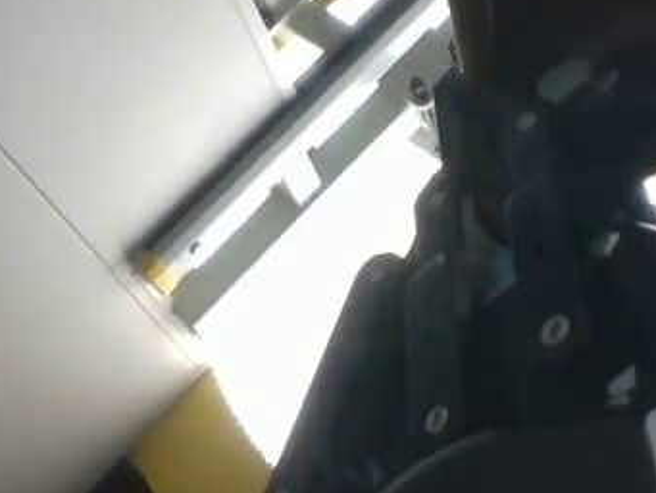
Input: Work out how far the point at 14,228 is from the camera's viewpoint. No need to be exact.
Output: About 149 centimetres
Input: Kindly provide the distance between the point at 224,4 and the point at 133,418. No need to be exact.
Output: About 72 centimetres
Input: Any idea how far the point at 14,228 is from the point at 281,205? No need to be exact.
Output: About 37 centimetres
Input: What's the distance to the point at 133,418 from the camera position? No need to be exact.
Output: About 190 centimetres
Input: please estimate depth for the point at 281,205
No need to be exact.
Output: About 167 centimetres
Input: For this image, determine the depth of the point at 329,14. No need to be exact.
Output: About 170 centimetres
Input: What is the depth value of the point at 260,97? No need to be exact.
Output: About 169 centimetres
